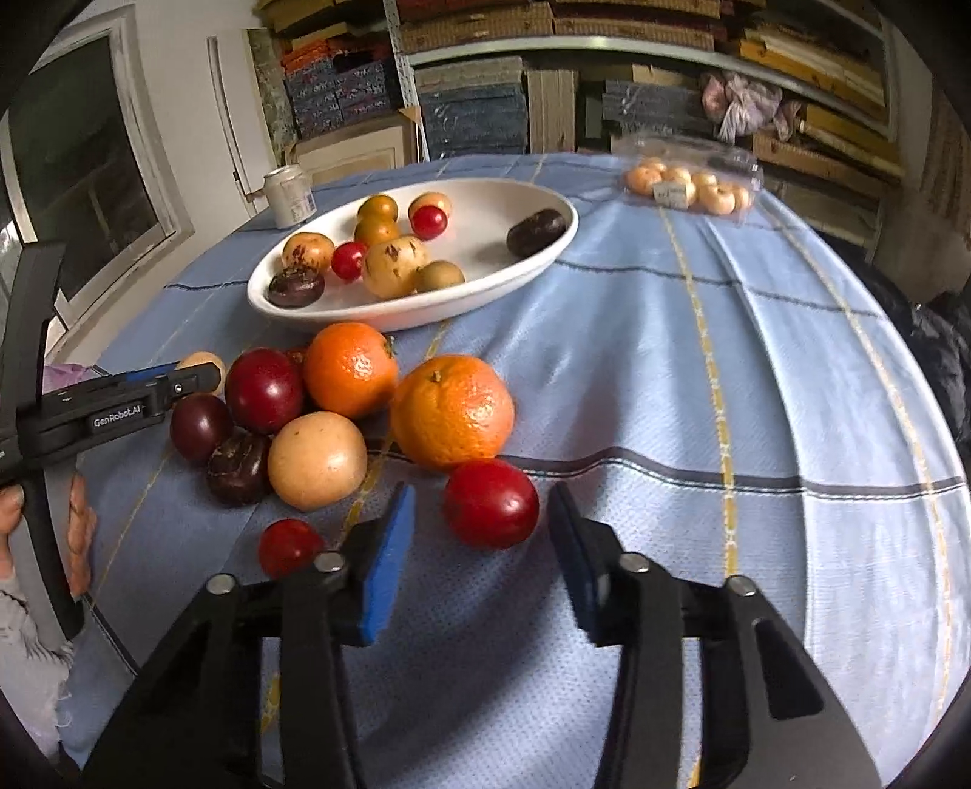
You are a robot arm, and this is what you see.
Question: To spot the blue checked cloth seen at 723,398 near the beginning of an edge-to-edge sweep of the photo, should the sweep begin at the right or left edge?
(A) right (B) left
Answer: A

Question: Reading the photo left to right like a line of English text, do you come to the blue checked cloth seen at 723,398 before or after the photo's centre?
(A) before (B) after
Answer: B

